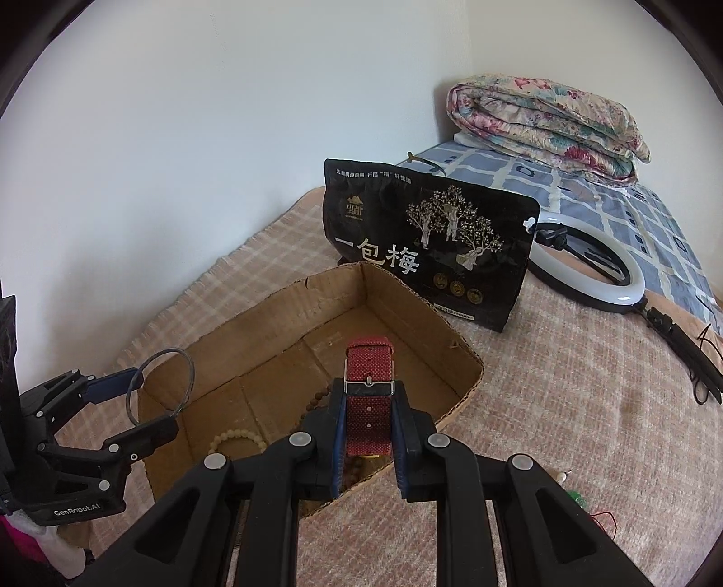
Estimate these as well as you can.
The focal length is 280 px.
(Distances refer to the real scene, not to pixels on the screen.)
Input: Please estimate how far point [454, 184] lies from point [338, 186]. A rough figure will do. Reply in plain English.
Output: Around 14 centimeters.
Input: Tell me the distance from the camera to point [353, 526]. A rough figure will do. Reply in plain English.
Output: 17 centimeters.
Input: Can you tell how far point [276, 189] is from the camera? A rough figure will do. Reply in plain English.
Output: The camera is 47 centimeters from point [276, 189].
